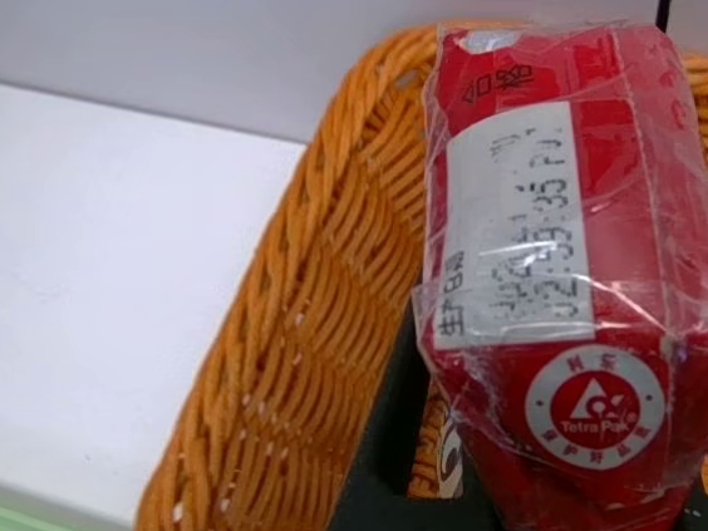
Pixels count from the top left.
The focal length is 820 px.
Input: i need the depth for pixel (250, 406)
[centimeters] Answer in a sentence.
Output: The camera sees pixel (250, 406) at a depth of 20.1 cm.
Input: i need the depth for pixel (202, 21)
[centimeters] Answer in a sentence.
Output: The camera sees pixel (202, 21) at a depth of 29.8 cm.
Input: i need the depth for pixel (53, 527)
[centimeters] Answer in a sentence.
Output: The camera sees pixel (53, 527) at a depth of 27.7 cm.
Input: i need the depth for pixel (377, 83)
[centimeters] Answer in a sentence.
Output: The camera sees pixel (377, 83) at a depth of 23.4 cm.
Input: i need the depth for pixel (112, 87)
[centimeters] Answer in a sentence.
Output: The camera sees pixel (112, 87) at a depth of 36.1 cm.
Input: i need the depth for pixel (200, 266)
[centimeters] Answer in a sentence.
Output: The camera sees pixel (200, 266) at a depth of 32.7 cm.
